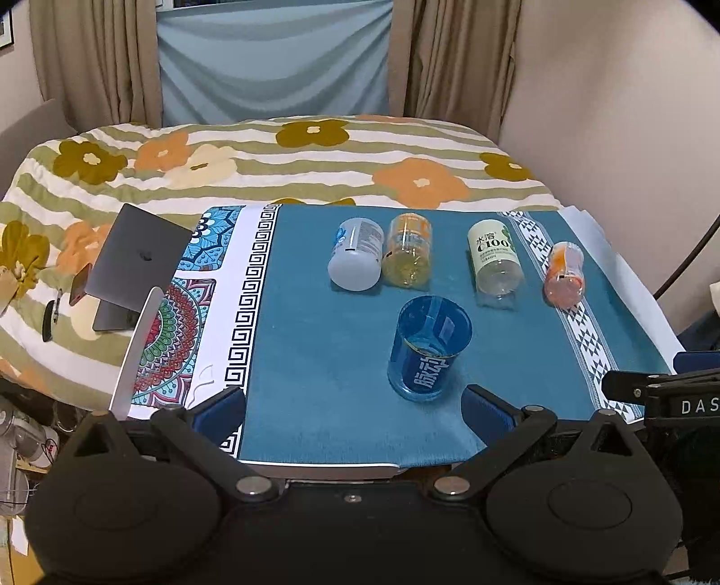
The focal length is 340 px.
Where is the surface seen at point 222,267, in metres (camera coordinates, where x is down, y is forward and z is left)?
(-0.059, 0.421, 0.176)

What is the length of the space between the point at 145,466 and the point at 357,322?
32.2 centimetres

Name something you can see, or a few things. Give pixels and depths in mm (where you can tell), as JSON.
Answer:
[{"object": "blue cup", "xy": [428, 353]}, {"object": "green-and-white label", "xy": [495, 257], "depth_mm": 370}, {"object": "bed", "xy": [293, 171], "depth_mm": 930}, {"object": "dark laptop", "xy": [135, 266], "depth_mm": 585}]

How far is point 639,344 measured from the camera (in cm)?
35.1

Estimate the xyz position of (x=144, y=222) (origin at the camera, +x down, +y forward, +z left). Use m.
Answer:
(-0.213, 0.659, 0.496)

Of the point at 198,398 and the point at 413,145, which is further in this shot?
the point at 413,145

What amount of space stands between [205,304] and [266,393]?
0.476ft

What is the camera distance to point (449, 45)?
111.1 centimetres

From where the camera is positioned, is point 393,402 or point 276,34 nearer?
point 393,402

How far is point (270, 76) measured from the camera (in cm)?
125.7

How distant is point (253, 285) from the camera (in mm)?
403

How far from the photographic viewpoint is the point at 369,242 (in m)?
0.377

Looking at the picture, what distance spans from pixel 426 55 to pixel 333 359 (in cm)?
148.6

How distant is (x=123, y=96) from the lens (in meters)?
1.011

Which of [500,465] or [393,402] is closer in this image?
[500,465]

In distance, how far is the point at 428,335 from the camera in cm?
32.3

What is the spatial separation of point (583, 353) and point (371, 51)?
156.6cm

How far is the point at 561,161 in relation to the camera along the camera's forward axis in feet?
3.253
